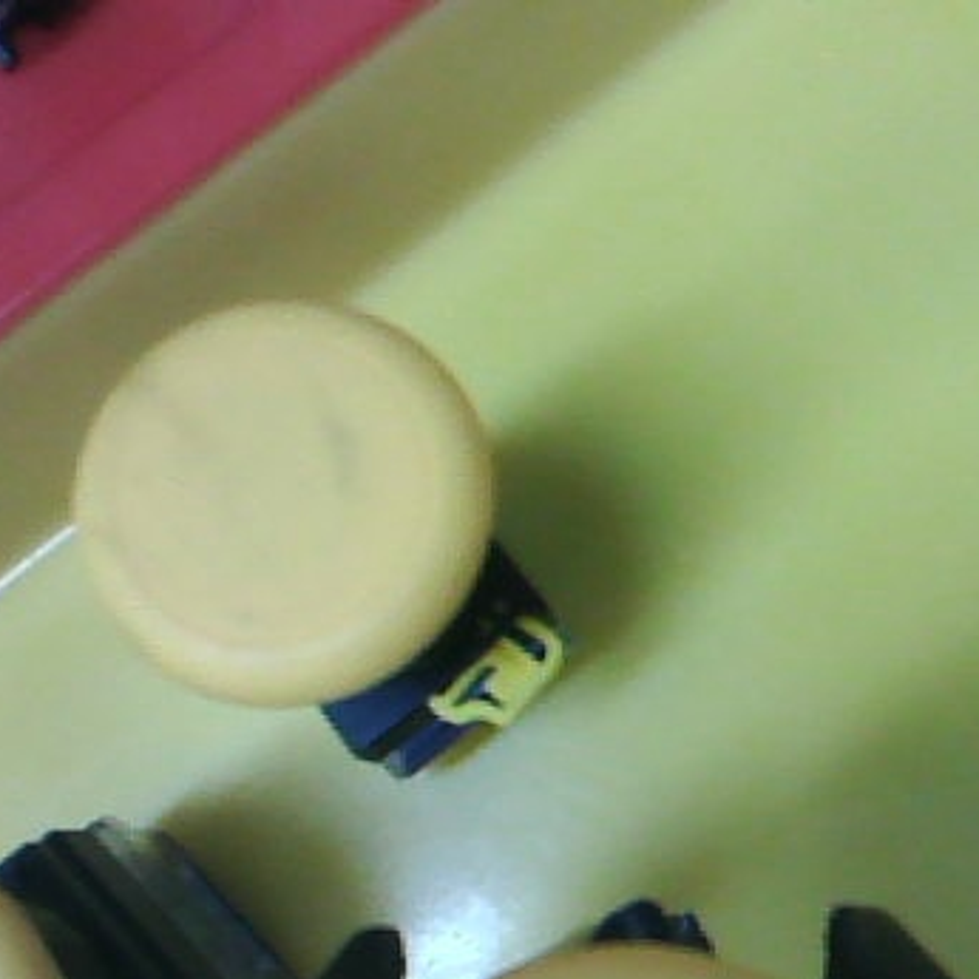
Side to side, the width of the yellow button @ x=285, y=489 is about 3.7cm.
Along the camera's viewing axis, the yellow button @ x=285, y=489 is 12.7cm out.
